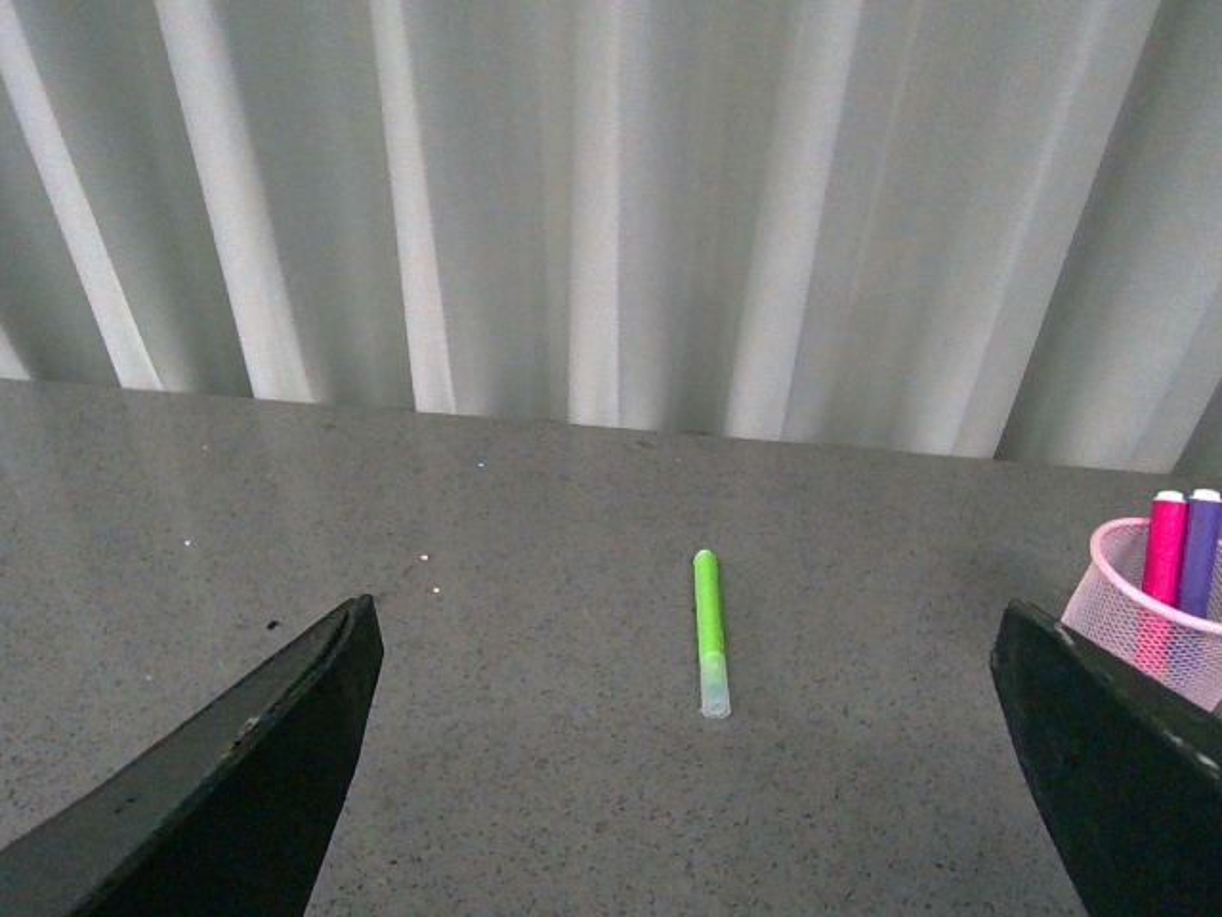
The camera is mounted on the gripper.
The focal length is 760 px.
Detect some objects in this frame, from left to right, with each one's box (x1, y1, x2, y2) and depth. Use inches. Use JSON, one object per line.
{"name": "green marker", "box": [693, 550, 731, 718], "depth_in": 16.8}
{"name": "pink mesh basket", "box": [1062, 518, 1222, 711], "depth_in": 15.7}
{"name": "pink marker", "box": [1134, 491, 1188, 676], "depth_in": 16.0}
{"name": "purple marker", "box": [1176, 489, 1222, 619], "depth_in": 16.1}

